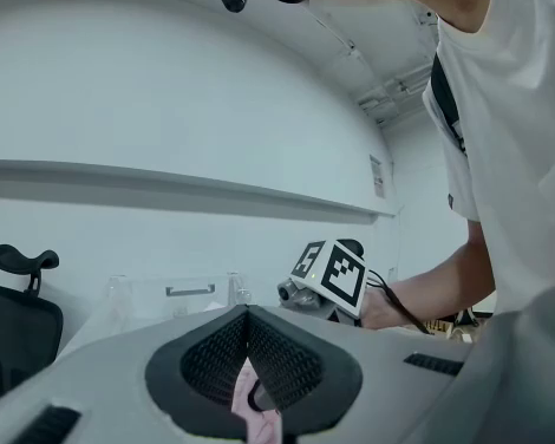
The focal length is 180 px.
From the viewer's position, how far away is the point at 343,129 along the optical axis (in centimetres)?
170.5

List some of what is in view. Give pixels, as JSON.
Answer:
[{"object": "pink garment", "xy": [258, 415]}]

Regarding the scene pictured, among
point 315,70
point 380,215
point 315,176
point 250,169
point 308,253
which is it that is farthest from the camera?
point 380,215

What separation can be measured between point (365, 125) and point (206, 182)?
216.2 cm

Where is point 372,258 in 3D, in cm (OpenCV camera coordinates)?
(117.2, 43.3, 212.0)

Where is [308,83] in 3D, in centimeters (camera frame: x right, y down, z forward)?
(34.5, -131.4, 148.1)

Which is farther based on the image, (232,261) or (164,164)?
(232,261)

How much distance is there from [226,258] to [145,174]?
0.648 meters

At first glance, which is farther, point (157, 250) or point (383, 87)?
point (383, 87)

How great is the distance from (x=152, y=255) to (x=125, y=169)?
0.458 m

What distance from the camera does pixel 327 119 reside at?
1.559 meters

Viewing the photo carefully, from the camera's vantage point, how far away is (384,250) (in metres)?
2.223

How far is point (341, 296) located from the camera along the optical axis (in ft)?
0.581

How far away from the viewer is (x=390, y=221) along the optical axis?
7.796 ft

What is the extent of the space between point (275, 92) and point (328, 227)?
1.207 meters

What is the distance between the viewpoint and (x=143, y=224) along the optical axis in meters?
0.760

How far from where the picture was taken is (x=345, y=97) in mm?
1886

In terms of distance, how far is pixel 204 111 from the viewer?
0.862 metres
